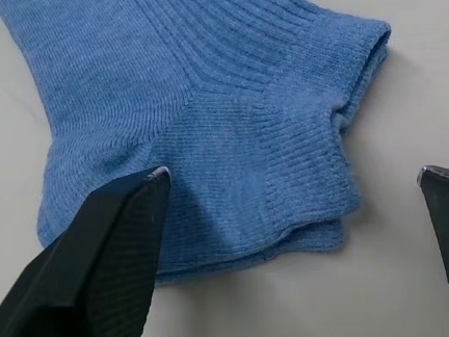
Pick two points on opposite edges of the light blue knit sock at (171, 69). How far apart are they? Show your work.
Physical span ≈ 10.3 cm
Endpoints: (41, 96), (388, 26)
Span in pixels = √((388 − 41)² + (96 − 26)²) = 354 px
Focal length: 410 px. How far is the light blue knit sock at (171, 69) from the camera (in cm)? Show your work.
Depth = focal length × physical span / span in pixels = 410 × 10.3 / 354 = 11.9 cm
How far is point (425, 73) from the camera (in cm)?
11.1
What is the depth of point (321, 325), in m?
0.096
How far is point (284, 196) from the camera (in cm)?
9.5
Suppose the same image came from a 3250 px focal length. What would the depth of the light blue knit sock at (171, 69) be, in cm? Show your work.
Depth = focal length × physical span / span in pixels = 3250 × 10.3 / 354 = 94.6 cm
